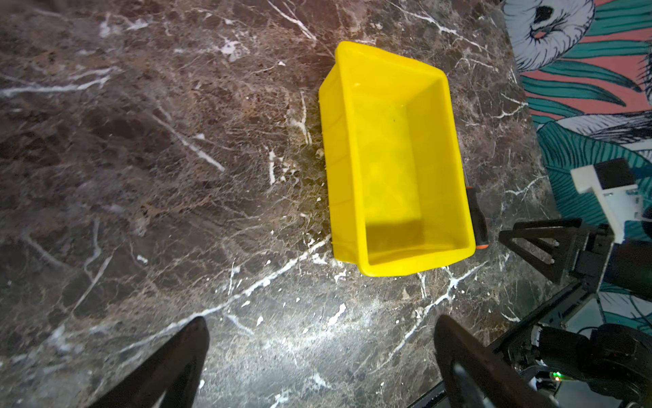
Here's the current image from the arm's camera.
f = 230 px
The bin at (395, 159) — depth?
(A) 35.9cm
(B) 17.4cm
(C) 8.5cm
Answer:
(A)
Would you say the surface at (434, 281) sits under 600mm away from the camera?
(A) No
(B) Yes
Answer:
(B)
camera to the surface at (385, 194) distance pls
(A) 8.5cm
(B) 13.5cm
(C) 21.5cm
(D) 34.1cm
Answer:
(D)
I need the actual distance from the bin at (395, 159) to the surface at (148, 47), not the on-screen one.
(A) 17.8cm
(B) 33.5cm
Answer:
(B)
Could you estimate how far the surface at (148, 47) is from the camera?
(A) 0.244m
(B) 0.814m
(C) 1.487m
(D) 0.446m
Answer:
(A)
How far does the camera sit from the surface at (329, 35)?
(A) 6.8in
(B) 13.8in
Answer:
(B)
